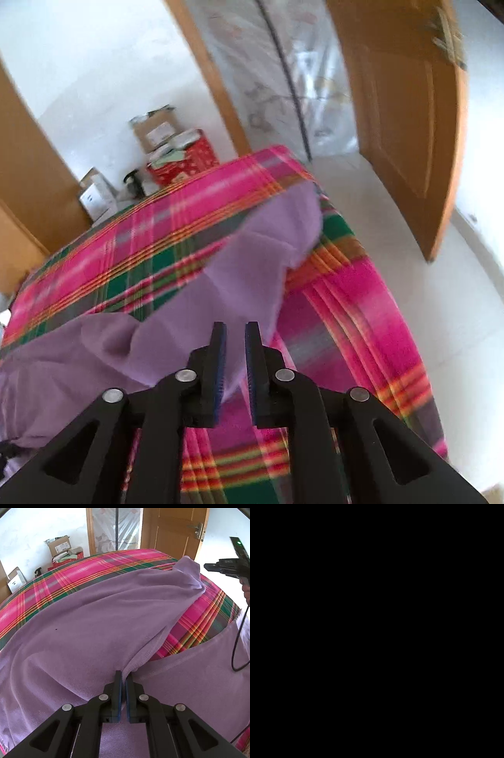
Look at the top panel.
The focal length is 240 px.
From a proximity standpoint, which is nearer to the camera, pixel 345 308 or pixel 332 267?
pixel 345 308

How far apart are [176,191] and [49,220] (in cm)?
99.5

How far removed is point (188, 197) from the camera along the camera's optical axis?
374mm

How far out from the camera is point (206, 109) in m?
1.030

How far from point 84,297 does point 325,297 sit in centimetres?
33.3

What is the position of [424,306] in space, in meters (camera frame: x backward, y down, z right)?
(-0.754, 0.205, 0.696)

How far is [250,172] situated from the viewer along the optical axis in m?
0.361

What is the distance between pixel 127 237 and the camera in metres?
0.357

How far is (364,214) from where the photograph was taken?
1.160 meters

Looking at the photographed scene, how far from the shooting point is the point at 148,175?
1228 mm

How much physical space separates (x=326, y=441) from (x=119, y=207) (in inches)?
53.33

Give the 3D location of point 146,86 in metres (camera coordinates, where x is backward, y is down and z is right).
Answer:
(-0.883, -0.825, -0.497)

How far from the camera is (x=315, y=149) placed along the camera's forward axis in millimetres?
1589

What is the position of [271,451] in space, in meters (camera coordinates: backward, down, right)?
(-0.122, 0.136, 0.016)

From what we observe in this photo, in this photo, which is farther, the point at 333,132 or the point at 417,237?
the point at 333,132

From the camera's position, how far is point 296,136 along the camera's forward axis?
1.502 metres

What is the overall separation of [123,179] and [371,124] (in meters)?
1.495

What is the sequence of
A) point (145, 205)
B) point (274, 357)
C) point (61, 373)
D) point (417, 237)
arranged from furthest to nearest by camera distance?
point (417, 237) → point (145, 205) → point (61, 373) → point (274, 357)

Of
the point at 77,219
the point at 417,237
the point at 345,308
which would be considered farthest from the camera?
the point at 77,219

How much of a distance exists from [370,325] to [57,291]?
49.1cm

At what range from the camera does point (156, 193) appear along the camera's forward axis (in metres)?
0.426

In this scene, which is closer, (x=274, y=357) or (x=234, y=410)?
(x=274, y=357)

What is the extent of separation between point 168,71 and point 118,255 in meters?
1.034
